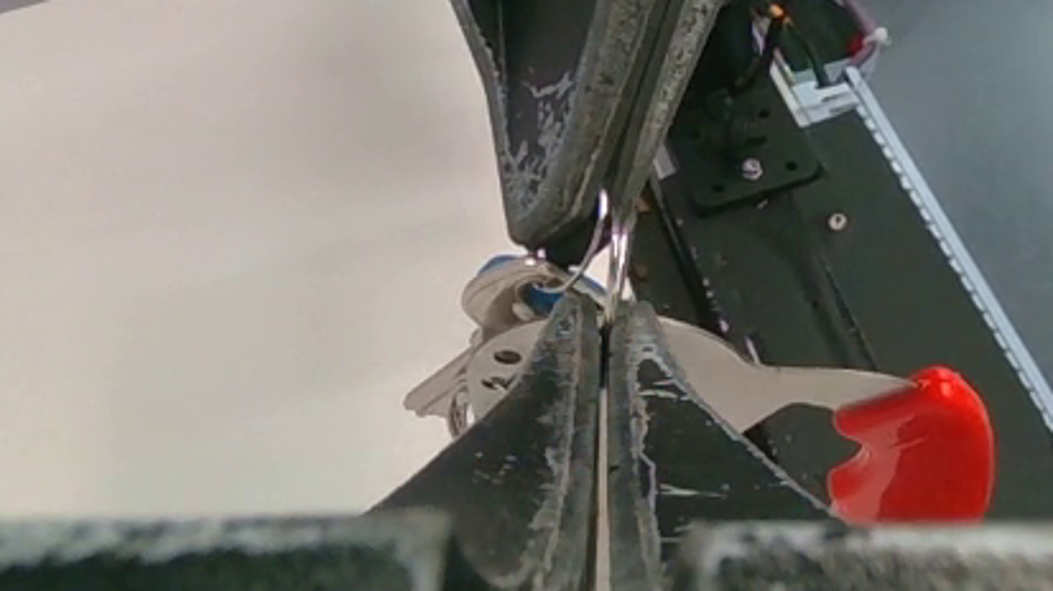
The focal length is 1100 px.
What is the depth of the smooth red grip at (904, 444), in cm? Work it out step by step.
Physical size ≈ 2.2 cm
Edges: (857, 444), (993, 444)
Size in the image = 993 - 857 = 136 px
Distance = focal length · physical size / size in the image = 1100 · 2.2 / 136 = 17.8 cm
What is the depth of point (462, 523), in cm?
7.7
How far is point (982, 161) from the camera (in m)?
0.577
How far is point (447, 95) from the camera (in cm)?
66.1
